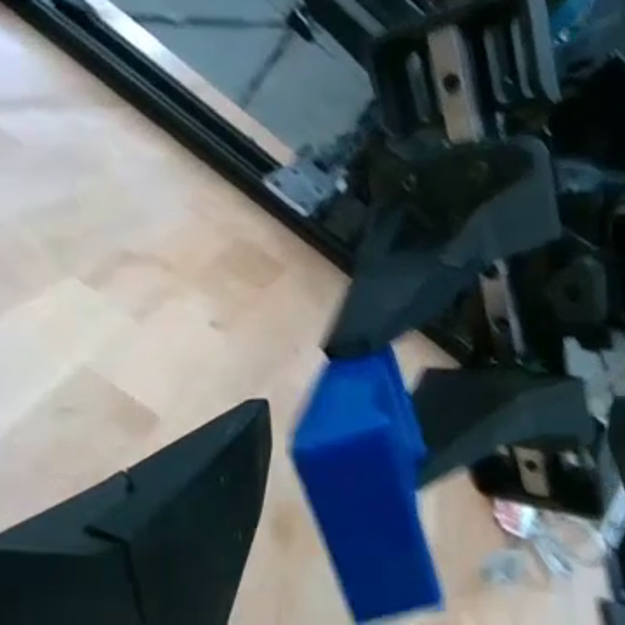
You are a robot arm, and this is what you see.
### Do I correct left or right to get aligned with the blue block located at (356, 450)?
Pretty sure it's left.

